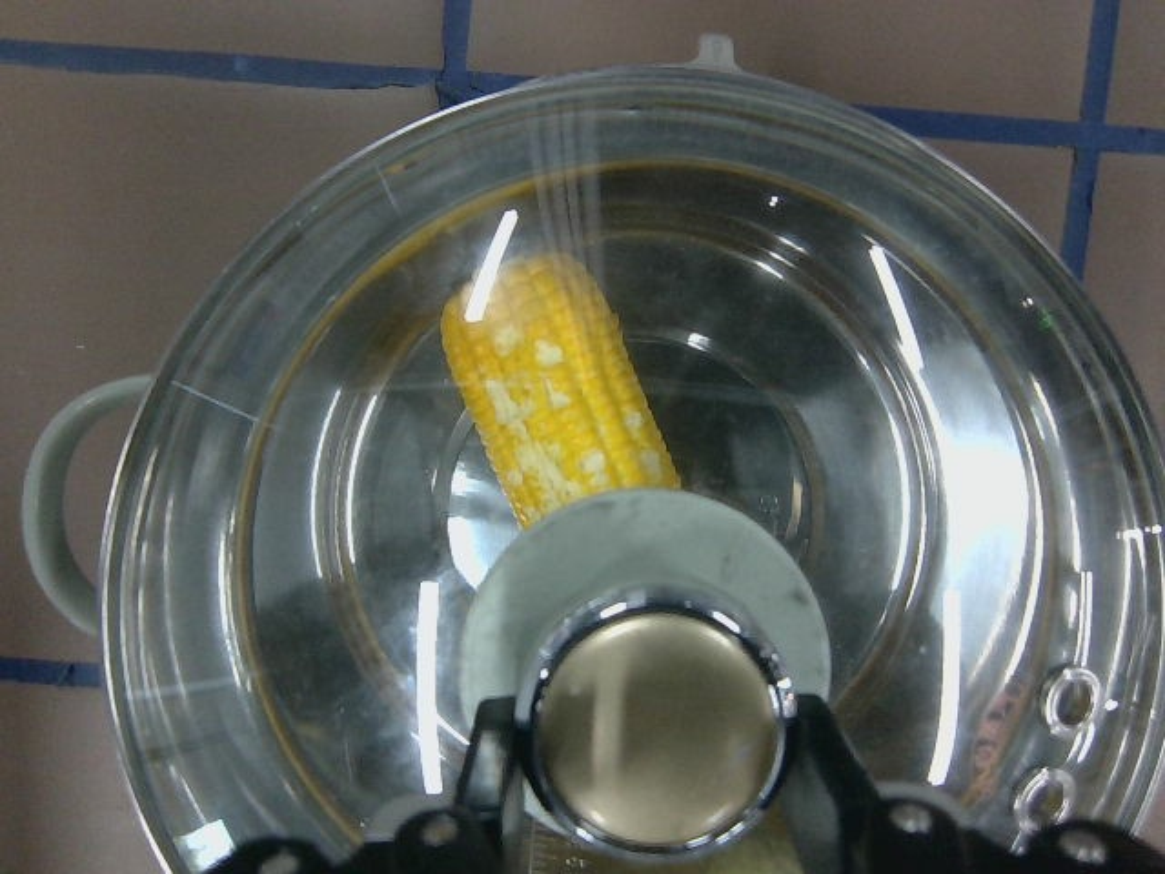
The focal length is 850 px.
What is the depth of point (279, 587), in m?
0.23
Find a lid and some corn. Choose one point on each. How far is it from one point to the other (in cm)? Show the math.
Lid: at (911, 474), depth ≈ 25.1 cm
Corn: at (556, 390), depth ≈ 22.7 cm
Difference across the image ≈ 10.7 cm
Depth difference = 25.1 − 22.7 = 2.4 cm
Straight-line distance = √(difference across the image² + depth difference²) = √(10.7² + 2.4²) = 11.0 cm
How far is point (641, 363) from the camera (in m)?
0.28
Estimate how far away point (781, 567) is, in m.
0.16
